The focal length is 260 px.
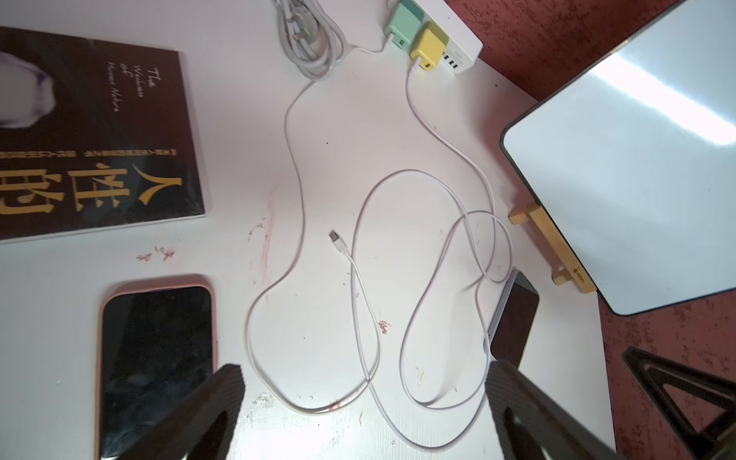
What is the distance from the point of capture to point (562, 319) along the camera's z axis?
49.7 cm

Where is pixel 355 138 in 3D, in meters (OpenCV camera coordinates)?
(-0.013, -0.109, 0.336)

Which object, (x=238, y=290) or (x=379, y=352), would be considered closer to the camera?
(x=238, y=290)

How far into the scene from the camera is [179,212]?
8.65 inches

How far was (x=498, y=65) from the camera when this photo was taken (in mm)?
529

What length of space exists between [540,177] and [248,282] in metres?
0.437

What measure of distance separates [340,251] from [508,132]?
0.304 meters

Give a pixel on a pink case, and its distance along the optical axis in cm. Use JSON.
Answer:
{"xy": [156, 358], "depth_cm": 20.4}

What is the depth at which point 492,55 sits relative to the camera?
51.0 cm

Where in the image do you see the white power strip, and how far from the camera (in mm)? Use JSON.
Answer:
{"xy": [457, 36], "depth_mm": 396}

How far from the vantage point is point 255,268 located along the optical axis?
254 mm

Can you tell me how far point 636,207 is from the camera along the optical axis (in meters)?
0.387

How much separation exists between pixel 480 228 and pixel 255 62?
383 millimetres

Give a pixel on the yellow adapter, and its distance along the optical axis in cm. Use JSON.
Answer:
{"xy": [428, 48], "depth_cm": 38.6}

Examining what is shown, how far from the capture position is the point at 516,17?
0.446 metres

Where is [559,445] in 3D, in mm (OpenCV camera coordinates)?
(47, 49, 62)

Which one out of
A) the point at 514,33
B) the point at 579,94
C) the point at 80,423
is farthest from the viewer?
the point at 514,33

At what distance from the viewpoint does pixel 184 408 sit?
0.071m

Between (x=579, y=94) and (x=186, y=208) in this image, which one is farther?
(x=579, y=94)

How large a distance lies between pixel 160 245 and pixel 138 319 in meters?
0.056
